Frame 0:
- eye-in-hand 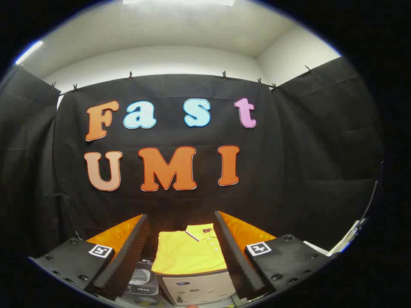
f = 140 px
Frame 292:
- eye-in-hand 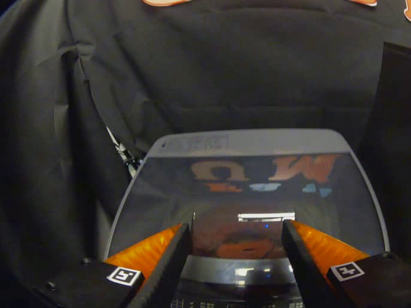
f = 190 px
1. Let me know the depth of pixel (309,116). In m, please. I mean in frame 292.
0.605m.
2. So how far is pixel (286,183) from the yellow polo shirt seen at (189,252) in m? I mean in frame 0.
1.099m.
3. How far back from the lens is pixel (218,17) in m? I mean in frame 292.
0.444m.
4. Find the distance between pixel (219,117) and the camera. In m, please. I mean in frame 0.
1.043m.
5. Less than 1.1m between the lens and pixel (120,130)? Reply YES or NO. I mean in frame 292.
YES.
